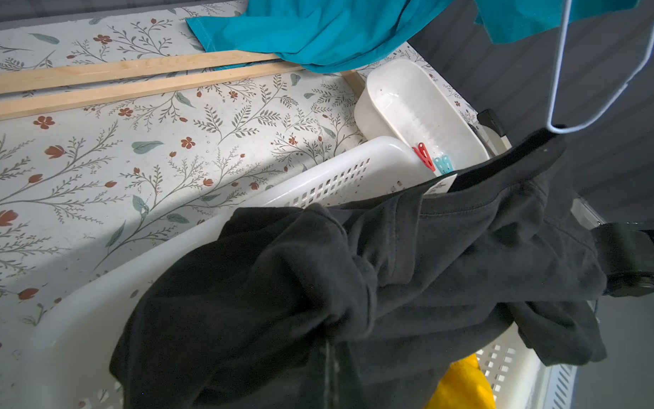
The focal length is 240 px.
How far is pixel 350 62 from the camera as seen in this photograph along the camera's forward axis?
1.167ft

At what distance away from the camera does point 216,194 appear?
11.75 inches

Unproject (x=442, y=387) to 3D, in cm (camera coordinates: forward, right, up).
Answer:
(20.8, 10.0, -14.8)

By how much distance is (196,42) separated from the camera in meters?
0.386

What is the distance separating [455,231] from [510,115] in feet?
1.984

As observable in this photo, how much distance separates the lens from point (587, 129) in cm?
52.2

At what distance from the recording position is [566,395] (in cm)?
34.7

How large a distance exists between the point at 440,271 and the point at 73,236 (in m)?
0.339

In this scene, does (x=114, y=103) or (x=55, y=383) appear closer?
(x=55, y=383)

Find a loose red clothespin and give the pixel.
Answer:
(423, 156)

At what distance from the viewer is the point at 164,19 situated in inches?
15.10

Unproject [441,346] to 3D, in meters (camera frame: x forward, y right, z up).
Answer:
(0.188, 0.090, -0.104)

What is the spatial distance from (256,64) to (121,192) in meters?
0.256

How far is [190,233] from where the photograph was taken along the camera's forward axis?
0.176 metres

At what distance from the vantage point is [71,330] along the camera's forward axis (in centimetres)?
13.9

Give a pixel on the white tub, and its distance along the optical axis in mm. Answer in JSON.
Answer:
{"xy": [412, 98], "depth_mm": 453}

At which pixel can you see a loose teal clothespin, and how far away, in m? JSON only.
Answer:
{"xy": [443, 164], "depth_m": 0.448}

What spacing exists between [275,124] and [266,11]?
19.4 centimetres

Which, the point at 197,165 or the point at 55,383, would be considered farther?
the point at 197,165

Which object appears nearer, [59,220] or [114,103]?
[59,220]
